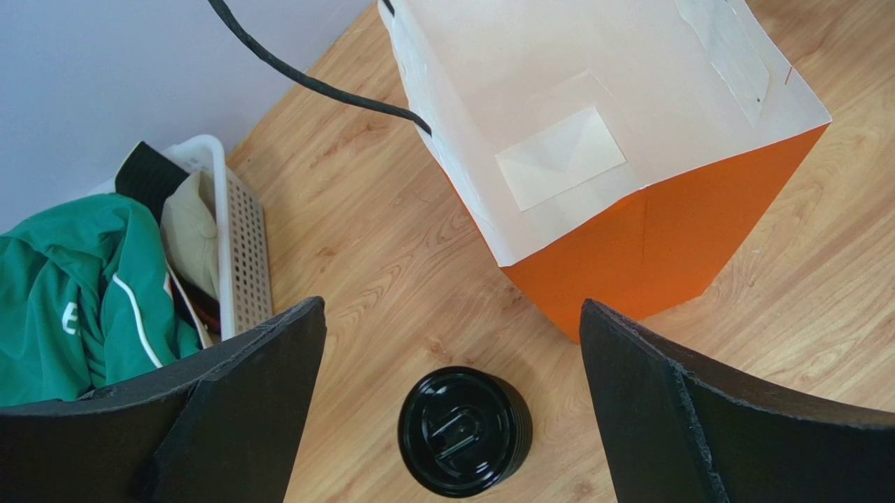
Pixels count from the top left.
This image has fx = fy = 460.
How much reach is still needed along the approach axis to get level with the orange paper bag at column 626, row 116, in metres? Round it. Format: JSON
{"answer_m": 0.29}

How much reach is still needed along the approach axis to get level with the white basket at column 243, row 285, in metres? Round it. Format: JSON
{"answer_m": 0.19}

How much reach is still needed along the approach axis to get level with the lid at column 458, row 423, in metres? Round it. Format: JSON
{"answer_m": 0.04}

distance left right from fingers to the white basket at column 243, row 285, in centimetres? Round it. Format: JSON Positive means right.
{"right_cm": -22}

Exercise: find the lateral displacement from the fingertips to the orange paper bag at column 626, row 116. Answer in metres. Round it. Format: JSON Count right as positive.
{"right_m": 0.16}

